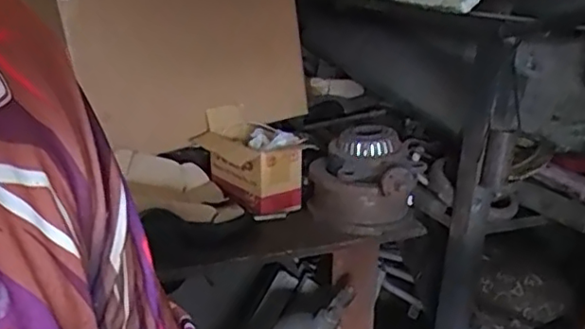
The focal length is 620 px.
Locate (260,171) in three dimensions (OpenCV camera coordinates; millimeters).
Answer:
(-64, 14, 1239)

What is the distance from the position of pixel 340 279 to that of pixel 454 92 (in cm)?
49.2

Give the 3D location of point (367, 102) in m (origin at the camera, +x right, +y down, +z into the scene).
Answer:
(0.225, -0.186, 1.847)

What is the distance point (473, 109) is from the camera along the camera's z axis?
133.0 cm

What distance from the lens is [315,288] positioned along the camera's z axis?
1387 mm

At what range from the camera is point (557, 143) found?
1.54 meters

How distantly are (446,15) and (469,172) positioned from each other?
1.002ft

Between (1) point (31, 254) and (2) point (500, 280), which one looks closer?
(1) point (31, 254)

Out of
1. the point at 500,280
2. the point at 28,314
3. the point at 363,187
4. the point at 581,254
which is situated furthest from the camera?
the point at 500,280

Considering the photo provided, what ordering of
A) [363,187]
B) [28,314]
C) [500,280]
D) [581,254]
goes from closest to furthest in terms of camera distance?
[28,314]
[363,187]
[581,254]
[500,280]

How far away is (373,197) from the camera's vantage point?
118.3cm

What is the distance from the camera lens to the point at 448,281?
4.266 ft

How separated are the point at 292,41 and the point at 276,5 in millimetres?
89

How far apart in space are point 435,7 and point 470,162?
30.9 cm

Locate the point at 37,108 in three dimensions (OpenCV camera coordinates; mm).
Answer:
(-98, -22, 238)

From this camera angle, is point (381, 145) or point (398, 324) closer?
point (381, 145)

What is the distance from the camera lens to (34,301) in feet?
0.67

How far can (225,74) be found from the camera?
1.50 m

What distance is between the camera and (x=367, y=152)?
1227 mm

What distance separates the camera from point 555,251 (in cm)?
142.6

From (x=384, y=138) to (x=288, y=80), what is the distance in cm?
34.3

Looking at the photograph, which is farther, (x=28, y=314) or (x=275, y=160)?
(x=275, y=160)

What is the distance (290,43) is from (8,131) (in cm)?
126.2
